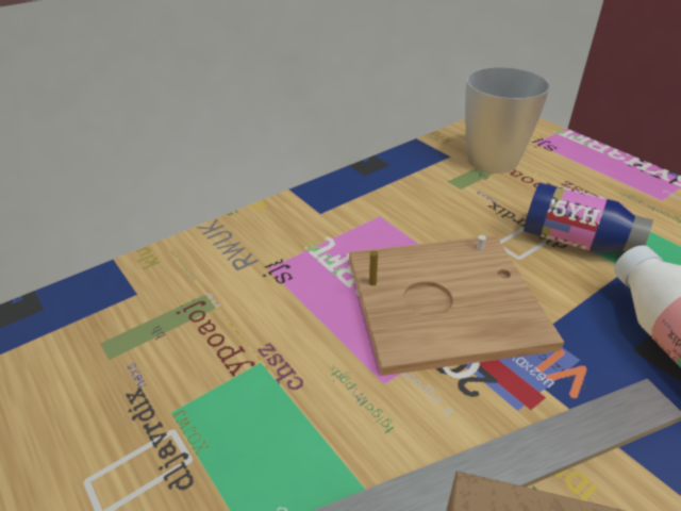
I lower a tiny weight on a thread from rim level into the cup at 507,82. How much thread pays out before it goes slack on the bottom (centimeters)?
8.2
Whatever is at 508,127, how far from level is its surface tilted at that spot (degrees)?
83
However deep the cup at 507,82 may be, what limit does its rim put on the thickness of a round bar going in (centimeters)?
7.5
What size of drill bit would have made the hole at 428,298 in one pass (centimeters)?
3.7
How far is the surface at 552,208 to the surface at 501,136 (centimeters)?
11.0
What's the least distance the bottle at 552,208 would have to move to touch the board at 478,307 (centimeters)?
2.4
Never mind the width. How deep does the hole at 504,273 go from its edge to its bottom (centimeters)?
0.5
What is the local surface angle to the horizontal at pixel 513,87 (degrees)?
84
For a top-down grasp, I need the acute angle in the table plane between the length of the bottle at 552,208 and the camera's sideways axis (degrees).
29
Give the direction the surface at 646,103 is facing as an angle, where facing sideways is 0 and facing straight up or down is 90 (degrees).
0
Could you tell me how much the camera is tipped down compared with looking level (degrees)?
40
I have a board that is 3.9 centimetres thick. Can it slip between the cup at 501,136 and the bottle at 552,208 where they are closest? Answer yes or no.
yes
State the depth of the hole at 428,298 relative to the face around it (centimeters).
0.5
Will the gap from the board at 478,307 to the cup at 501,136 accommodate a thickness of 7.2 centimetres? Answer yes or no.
yes
